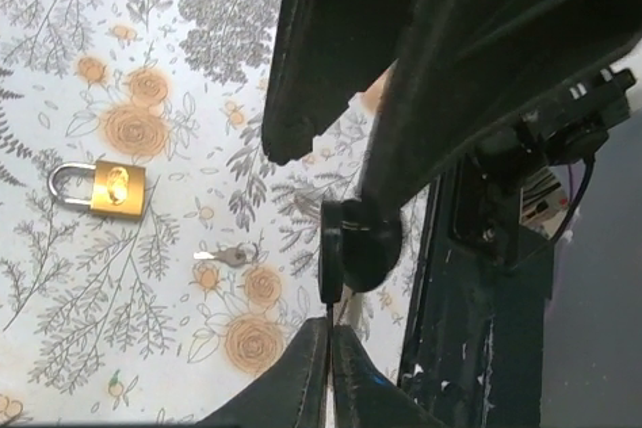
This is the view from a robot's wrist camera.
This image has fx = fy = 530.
<question>Once the picture is rotated 180 degrees, which would have the larger top-origin y pixel value, the small silver key at 232,256 or the brass padlock?
A. the small silver key
B. the brass padlock</question>
<answer>B.</answer>
<question>If a plate must go to the right of both the brass padlock and the small silver key at 232,256 in the image, which one must it go beside, the small silver key at 232,256 or the brass padlock?
A. the small silver key
B. the brass padlock</question>
<answer>A.</answer>
<question>Would a robot that believes the brass padlock is further left than the small silver key at 232,256 in this view be mistaken?
A. no
B. yes</question>
<answer>A.</answer>
